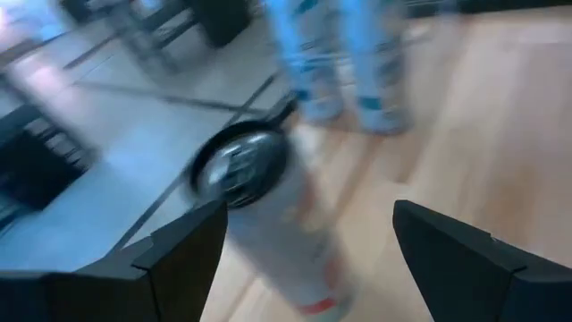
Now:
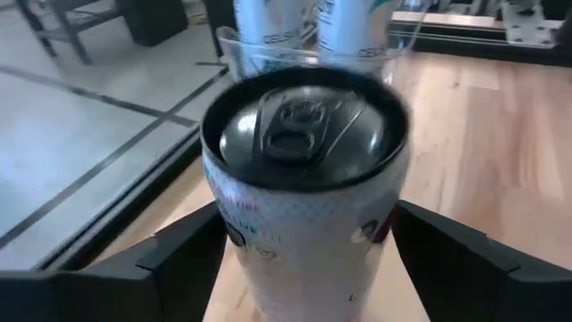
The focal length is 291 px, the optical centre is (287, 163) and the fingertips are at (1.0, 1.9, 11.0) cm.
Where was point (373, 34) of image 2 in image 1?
[387, 29]
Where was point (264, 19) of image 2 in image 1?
[296, 32]
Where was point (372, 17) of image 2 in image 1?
[384, 14]
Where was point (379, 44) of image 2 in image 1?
[393, 36]
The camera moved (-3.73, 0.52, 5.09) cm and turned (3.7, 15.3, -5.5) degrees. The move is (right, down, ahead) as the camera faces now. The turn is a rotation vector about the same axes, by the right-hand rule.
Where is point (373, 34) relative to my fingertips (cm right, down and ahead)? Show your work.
Match in image 1: (387, 29)
Lens distortion: small
Without the rotation = (387, 29) rotated by (-3.7, -15.3, 5.5) degrees = (315, 64)
Disparity in x = 315 - 373 = -58 px
Pixels from centre = 315 - 287 = 28 px
Depth = (focal length * move right - pixels from centre * move ahead) / disparity = (291 * (-3.73) - 28 * 5.09) / (-58) = (-1085.43 - 142.52) / (-58) = -1227.95 / (-58) = 21.2 cm
Right of the camera = (x - centre x) * depth / focal length = (373 - 287) * 21.2 / 291 = 6.3 cm
Down from the camera = (y - centre y) * depth / focal length = (34 - 163) * 21.2 / 291 = -9.4 cm
From the fingertips = (right, down, depth) - fingertips = (6.3, -9.4, 21.2) - (1.0, 1.9, 11.0) = (5.3, -11.3, 10.2) cm
Between the fingers? no
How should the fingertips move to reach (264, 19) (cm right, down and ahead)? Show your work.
Match in image 1: (296, 32)
Lens distortion: small
Without the rotation = (296, 32) rotated by (-3.7, -15.3, 5.5) degrees = (230, 49)
Disparity in x = 230 - 264 = -34 px
Pixels from centre = 230 - 287 = -57 px
Depth = (focal length * move right - pixels from centre * move ahead) / disparity = (291 * (-3.73) - (-57) * 5.09) / (-34) = (-1085.43 - (-290.13)) / (-34) = -795.3 / (-34) = 23.4 cm
Right of the camera ≈ -1.9 cm
Down from the camera ≈ -11.7 cm
From the fingertips = (right, down, depth) - fingertips = (-1.9, -11.7, 23.4) - (1.0, 1.9, 11.0) = (-2.9, -13.6, 12.4) cm
Between the fingers? no
